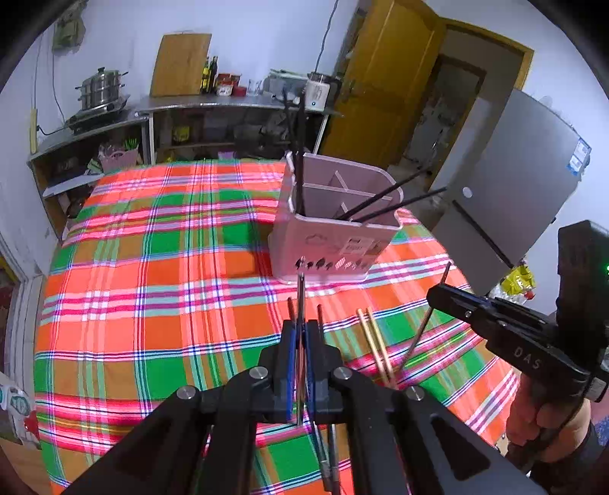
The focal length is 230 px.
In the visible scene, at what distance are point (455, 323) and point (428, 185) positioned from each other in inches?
123.40

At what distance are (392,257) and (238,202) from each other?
0.952 feet

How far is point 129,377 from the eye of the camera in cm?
17.4

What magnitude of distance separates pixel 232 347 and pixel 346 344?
136 mm

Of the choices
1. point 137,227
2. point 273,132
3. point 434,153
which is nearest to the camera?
point 137,227

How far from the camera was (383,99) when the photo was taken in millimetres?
1349

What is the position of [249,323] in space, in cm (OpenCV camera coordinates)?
(-6.0, 6.5, 25.9)

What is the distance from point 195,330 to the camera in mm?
233

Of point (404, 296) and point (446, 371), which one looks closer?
point (446, 371)

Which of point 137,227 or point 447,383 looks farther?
point 137,227

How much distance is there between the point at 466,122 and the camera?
1902 millimetres

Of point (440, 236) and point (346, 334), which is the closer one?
point (346, 334)

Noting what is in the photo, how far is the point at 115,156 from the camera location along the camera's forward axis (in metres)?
0.777

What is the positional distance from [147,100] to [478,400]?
1736 mm

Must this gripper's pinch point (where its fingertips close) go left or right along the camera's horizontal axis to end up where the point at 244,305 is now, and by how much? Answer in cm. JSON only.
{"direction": "left", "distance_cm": 6.8}

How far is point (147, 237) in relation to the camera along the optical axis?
290 mm

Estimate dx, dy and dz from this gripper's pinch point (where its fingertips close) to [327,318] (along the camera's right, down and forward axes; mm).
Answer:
(33, 32, 161)

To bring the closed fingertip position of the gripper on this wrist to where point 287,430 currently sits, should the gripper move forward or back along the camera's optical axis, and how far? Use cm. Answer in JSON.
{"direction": "forward", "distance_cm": 6.1}

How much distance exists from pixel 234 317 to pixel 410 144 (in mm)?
3787

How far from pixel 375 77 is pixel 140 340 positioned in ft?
6.026

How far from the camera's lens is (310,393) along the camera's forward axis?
0.240 ft

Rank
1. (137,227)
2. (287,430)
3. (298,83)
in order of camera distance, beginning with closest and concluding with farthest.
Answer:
(287,430)
(137,227)
(298,83)

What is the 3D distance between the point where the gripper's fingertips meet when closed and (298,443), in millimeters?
151

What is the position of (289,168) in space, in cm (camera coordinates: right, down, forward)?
(-1.5, -11.1, 24.8)

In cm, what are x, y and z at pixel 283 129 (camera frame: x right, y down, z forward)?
(-13.5, -98.8, 147.7)

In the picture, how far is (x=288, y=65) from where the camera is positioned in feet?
3.906

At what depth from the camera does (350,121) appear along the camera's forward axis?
1.413 m
